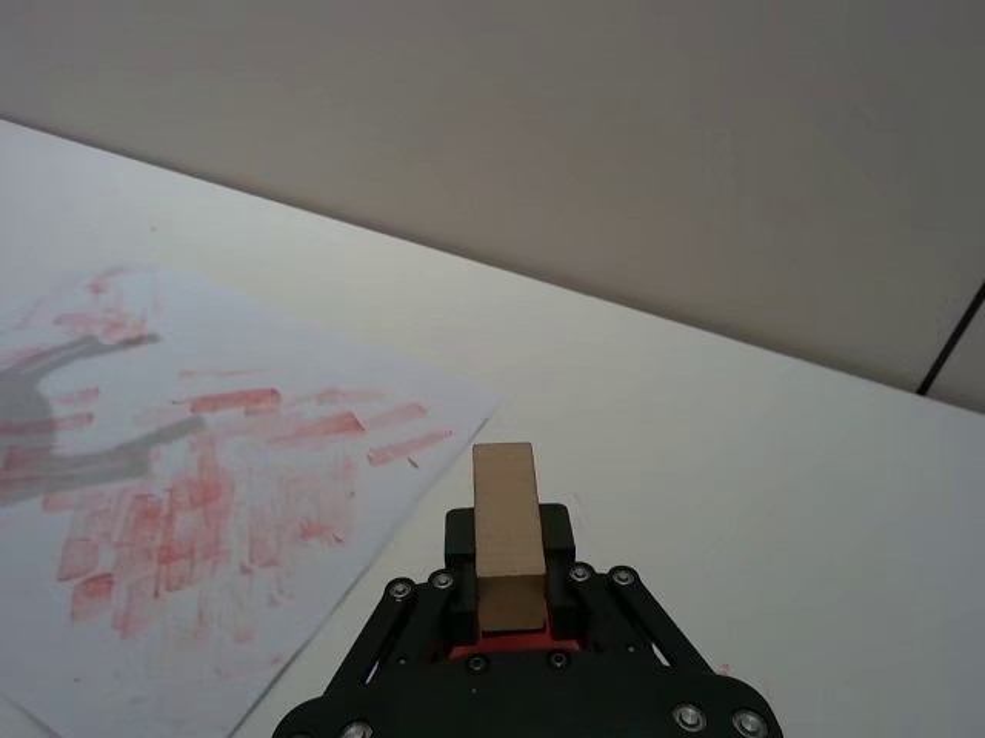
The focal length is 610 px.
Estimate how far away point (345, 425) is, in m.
0.290
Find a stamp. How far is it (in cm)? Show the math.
Location: (507, 521)
Edges: (502, 443), (514, 632)
Size in the image = sqrt((514 - 502)**2 + (632 - 443)**2) = 189 px
Physical size ~ 4.9 cm
Distance from the camera = focal length * physical size / size in the image = 610 * 4.9 / 189 = 15.8 cm
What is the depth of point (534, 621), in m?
0.153
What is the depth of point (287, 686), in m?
0.193
